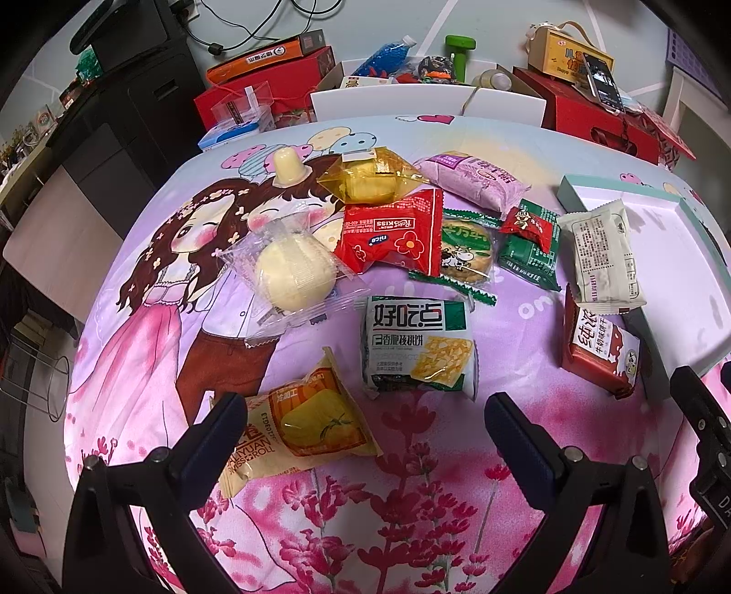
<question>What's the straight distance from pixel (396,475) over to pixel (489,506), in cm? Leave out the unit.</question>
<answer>6.0</answer>
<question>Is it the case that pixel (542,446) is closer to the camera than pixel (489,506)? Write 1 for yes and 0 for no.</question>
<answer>1</answer>
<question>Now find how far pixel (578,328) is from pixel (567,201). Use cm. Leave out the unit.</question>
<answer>15.7</answer>
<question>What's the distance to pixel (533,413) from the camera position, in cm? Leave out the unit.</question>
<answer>14.5</answer>
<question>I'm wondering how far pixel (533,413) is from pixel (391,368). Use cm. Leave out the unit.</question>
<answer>9.7</answer>
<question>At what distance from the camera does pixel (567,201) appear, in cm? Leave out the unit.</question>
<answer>21.2</answer>
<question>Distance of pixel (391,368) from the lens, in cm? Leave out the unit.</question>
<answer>15.2</answer>
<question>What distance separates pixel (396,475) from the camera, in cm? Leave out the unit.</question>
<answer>14.1</answer>
